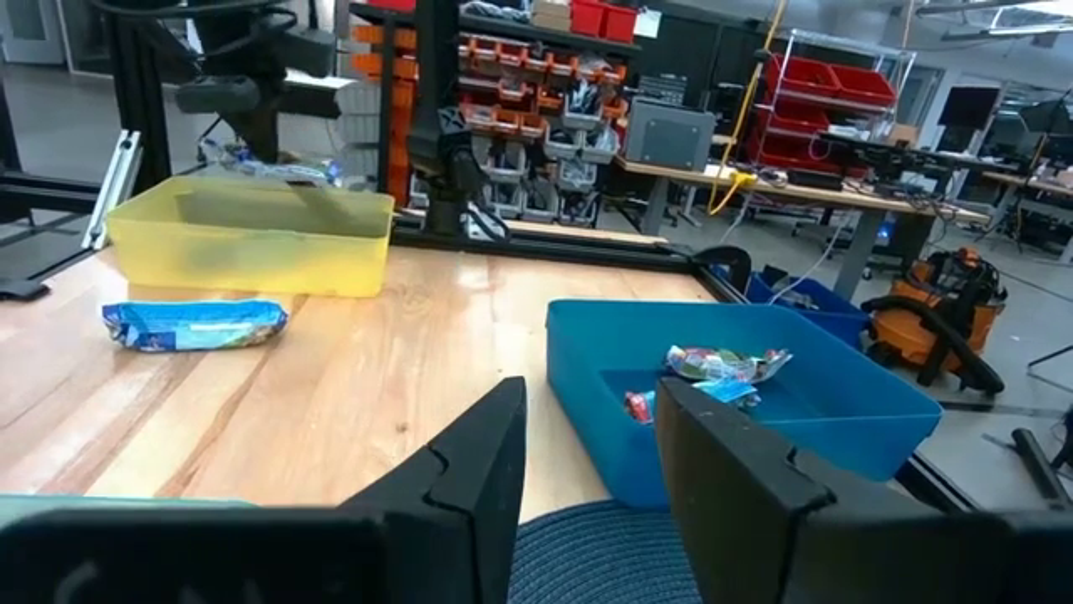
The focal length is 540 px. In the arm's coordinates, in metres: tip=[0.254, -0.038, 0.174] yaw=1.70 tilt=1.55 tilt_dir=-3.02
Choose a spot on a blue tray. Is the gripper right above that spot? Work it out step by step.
Blue tray: pixel (872, 421)
Where the gripper would land: below the picture
Gap right in the picture ≈ 0.229 m
Gap up in the picture ≈ 0.208 m
Picture right, in the arm's axes = (cos(yaw), sin(yaw)) = (cos(1.70), sin(1.70)) = (-0.129, 0.992)
Picture up, in the arm's axes = (-sin(yaw), cos(yaw)) = (-0.992, -0.129)
Move = gap right × picture right + gap up × picture up = 0.229 × (-0.129, 0.992) + 0.208 × (-0.992, -0.129) = (-0.236, 0.200) m
Goal = tip + move = (0.254, -0.038) + (-0.236, 0.200) = (0.018, 0.162) m
Length of the move = √((-0.236)² + 0.200²) = 0.309 m
Lined up (within 0.02 m)? 0.309 ≥ 0.02, so no
